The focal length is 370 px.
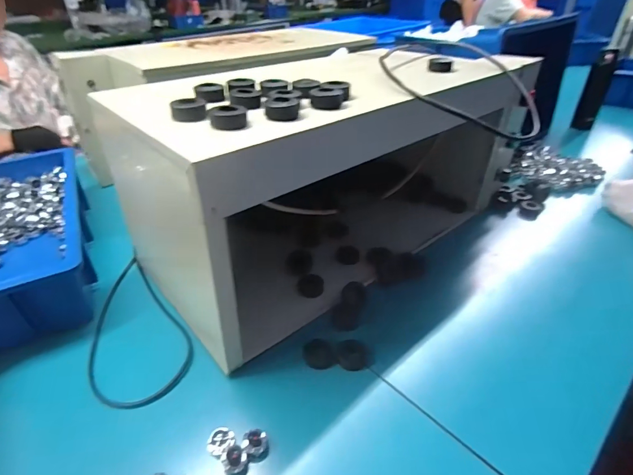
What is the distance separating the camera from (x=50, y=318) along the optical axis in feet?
1.59

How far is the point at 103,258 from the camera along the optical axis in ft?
2.38

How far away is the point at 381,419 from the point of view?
0.42m

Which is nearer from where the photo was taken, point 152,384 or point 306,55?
point 152,384

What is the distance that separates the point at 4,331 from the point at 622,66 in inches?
96.90

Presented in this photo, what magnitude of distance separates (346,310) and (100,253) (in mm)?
524

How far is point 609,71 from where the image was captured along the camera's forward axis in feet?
3.93

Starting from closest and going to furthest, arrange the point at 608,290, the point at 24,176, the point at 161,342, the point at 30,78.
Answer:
the point at 161,342
the point at 608,290
the point at 24,176
the point at 30,78

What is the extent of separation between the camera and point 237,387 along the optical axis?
44.7 centimetres

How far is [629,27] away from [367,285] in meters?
2.22

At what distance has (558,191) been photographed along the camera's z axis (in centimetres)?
90.1

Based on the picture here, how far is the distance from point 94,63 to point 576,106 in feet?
4.69

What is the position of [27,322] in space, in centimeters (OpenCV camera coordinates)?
(-37.6, 11.1, 46.7)

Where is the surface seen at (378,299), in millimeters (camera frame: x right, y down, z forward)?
(91, 92, 559)

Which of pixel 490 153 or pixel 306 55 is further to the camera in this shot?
pixel 306 55

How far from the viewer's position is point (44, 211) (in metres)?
0.74

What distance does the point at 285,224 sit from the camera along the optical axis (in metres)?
0.65

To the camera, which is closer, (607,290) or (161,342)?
(161,342)

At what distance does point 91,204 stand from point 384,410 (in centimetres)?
73.5

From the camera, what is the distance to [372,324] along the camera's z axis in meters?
0.52

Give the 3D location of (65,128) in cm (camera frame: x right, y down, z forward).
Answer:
(-78.9, -34.1, 113.4)

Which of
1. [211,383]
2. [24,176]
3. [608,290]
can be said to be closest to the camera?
[211,383]

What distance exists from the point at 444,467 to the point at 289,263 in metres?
0.34
